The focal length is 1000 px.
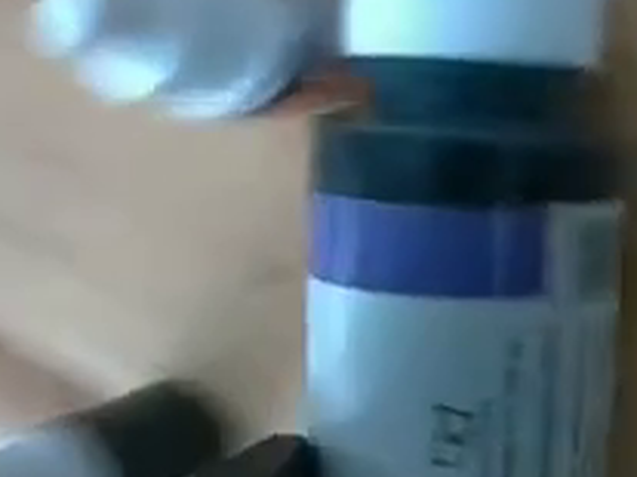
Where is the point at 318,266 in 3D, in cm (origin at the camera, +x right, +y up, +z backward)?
(0.0, -0.3, -10.5)

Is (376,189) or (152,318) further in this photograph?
(152,318)

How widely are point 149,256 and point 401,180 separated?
7.6 cm

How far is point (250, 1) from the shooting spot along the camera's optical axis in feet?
0.36

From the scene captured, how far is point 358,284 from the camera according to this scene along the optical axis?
9.9 cm

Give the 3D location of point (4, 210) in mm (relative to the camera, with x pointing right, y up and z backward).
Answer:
(-51, 4, -181)

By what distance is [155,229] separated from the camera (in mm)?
162

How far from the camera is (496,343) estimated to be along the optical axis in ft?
0.31

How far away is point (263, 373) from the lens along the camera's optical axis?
6.00 inches

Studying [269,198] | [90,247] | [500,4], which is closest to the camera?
[500,4]

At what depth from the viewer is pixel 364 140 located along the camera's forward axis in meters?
0.10

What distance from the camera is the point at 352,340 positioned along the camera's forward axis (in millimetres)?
99

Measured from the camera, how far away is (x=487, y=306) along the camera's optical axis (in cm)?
9.4

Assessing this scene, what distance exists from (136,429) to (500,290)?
0.07 m

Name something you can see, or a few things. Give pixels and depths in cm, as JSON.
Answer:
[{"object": "purple food coloring bottle", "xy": [447, 376], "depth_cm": 9.5}]

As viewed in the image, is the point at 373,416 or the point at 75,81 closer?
the point at 373,416

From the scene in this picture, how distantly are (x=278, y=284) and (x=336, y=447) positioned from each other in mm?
50

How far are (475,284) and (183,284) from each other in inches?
2.93
